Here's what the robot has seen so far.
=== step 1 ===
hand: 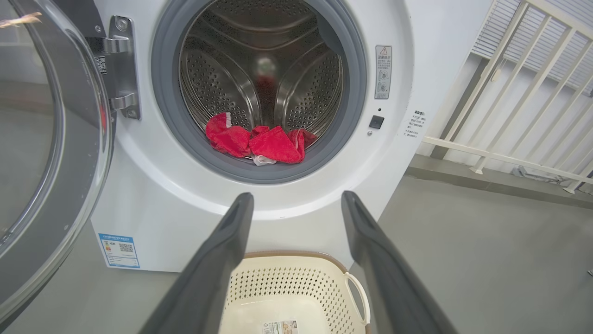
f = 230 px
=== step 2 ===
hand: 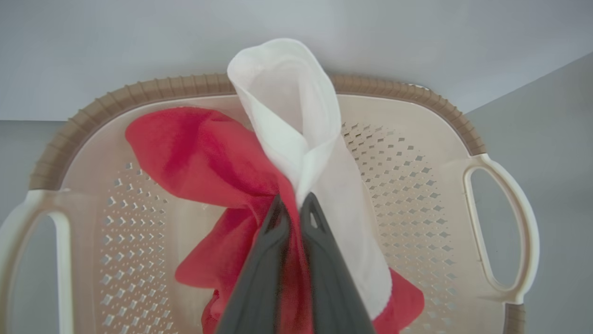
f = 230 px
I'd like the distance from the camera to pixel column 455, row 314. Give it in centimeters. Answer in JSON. {"value_cm": 17.7}
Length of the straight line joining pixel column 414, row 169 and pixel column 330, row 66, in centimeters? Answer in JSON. {"value_cm": 11.6}
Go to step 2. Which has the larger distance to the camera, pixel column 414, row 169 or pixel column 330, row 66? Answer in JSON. {"value": "pixel column 414, row 169"}
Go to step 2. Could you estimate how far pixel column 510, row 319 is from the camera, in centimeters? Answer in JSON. {"value_cm": 14.5}
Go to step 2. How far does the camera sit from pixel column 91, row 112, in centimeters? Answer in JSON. {"value_cm": 13.4}
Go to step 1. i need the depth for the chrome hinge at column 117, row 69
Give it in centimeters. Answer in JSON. {"value_cm": 30.9}
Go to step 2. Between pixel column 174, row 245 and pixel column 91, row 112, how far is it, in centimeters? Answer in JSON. {"value_cm": 15.4}
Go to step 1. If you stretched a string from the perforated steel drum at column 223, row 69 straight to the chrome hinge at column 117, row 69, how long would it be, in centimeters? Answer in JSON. {"value_cm": 31.9}
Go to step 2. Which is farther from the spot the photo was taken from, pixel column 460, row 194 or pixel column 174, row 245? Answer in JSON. {"value": "pixel column 174, row 245"}
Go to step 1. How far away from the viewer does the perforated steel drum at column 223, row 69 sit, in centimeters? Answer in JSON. {"value_cm": 60.1}
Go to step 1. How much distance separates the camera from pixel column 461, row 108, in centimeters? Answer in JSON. {"value_cm": 123.7}
